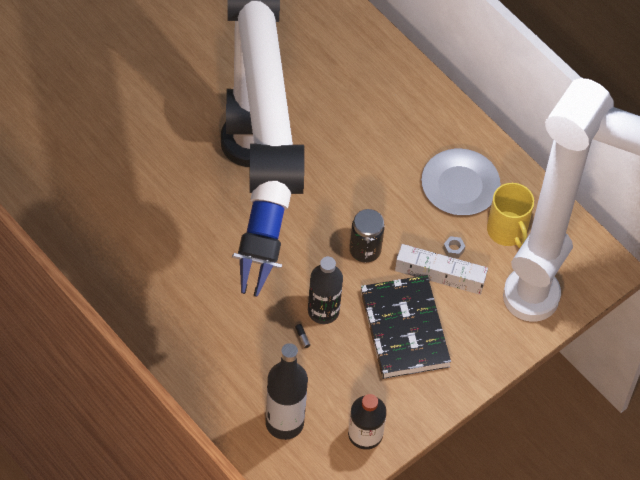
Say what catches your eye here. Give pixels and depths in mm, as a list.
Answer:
- box (441, 269): 4340 mm
- book (405, 326): 4298 mm

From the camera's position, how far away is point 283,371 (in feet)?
13.093

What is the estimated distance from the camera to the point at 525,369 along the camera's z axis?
14.066ft

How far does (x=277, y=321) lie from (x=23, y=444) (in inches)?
29.92

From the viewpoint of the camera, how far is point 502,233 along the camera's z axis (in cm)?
439.5

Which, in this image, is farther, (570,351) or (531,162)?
(570,351)

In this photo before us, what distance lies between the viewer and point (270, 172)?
13.221ft

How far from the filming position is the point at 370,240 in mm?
4315

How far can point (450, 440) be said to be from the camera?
16.355 feet

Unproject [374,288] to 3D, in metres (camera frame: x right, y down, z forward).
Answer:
(0.110, 0.098, 4.340)

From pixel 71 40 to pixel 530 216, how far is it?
42.34 inches

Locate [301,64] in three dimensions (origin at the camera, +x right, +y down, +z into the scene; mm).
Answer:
(-40, -379, 4643)

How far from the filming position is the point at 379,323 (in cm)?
429.9

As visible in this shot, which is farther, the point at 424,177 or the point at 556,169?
the point at 424,177

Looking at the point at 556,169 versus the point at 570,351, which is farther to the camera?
the point at 570,351

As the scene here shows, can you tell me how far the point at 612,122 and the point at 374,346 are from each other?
0.774 metres

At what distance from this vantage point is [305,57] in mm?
4653

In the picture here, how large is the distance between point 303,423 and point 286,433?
42mm
